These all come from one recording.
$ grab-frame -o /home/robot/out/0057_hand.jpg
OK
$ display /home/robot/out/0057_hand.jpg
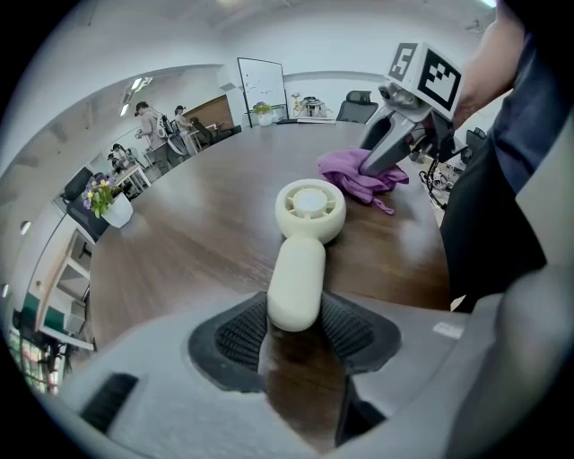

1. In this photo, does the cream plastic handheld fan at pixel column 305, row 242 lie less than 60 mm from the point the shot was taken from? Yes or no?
No
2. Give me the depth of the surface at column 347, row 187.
176 mm
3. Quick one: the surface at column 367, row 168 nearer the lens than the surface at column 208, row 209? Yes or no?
Yes
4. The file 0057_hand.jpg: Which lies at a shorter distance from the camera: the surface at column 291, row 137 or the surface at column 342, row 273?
The surface at column 342, row 273
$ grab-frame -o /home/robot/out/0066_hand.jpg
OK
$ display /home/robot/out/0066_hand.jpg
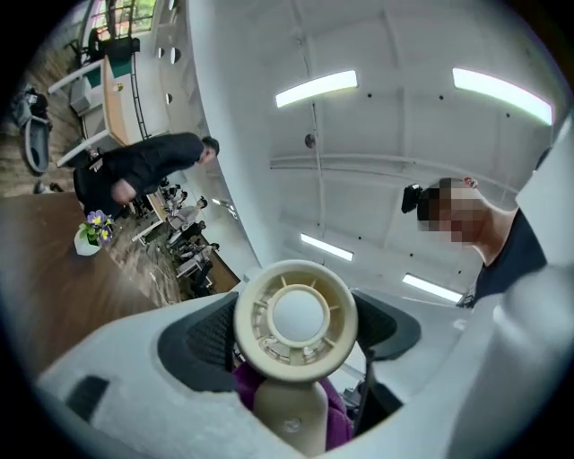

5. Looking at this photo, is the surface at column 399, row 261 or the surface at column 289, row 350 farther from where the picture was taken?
The surface at column 399, row 261
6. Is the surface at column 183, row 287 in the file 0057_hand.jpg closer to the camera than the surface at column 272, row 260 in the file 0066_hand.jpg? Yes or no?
Yes
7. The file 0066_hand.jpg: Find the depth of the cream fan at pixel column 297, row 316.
78 mm
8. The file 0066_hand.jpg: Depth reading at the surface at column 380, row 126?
1538 mm
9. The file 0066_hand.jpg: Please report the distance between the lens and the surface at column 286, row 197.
3569 mm
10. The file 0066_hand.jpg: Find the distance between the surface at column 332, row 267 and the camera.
3583 mm
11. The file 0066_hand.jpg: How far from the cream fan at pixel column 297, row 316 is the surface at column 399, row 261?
3106 mm
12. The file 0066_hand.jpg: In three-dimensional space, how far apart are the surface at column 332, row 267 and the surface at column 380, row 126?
3362 mm
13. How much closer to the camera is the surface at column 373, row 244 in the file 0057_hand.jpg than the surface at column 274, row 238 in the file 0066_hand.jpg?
3920 mm
